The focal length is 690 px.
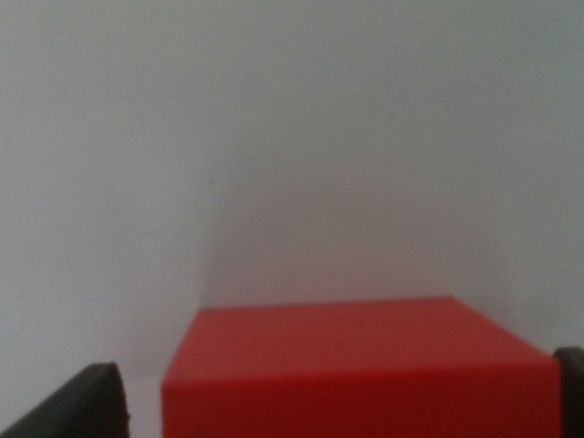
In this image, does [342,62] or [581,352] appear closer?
[581,352]

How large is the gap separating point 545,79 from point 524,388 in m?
0.082

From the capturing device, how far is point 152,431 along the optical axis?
15.1 cm

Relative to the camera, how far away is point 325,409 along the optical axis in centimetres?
10.1

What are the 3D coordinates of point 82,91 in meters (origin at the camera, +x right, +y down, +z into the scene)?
(-0.047, -0.028, 0.157)

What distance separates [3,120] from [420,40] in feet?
0.314

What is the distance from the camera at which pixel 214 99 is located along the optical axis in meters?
0.156

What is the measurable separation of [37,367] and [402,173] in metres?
0.093

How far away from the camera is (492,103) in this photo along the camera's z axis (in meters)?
0.157

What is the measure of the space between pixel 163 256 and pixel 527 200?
0.275ft

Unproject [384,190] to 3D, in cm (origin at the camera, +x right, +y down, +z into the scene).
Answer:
(2.1, -0.7, 15.6)

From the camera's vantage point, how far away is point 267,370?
105mm

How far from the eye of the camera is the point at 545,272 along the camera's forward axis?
155 mm

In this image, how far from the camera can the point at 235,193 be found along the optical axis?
0.510 feet

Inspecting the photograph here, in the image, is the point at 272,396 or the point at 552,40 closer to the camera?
the point at 272,396

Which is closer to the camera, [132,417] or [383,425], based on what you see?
[383,425]

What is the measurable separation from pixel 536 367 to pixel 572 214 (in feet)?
0.205

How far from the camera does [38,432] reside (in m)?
0.094

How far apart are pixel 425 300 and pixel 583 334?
0.123ft

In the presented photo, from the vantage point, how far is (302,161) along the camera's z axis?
0.511ft

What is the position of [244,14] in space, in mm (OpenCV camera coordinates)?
(-11, -46, 157)
